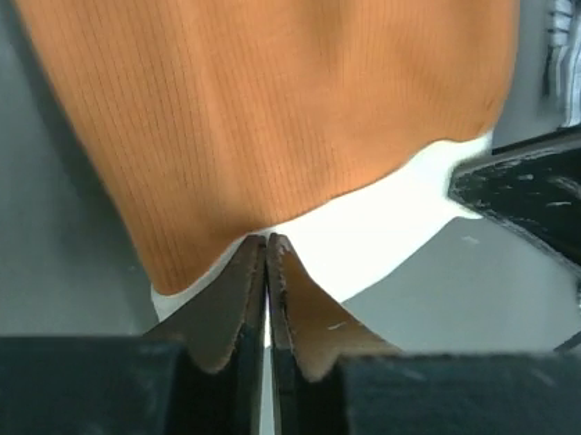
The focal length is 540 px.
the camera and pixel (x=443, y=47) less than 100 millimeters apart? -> No
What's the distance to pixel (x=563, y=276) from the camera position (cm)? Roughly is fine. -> It's 29 centimeters away.
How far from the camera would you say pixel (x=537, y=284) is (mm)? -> Approximately 277 millimeters.
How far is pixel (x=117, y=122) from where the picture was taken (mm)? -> Close to 114 millimeters.
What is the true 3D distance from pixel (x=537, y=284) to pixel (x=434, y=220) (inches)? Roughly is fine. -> Just about 4 inches.
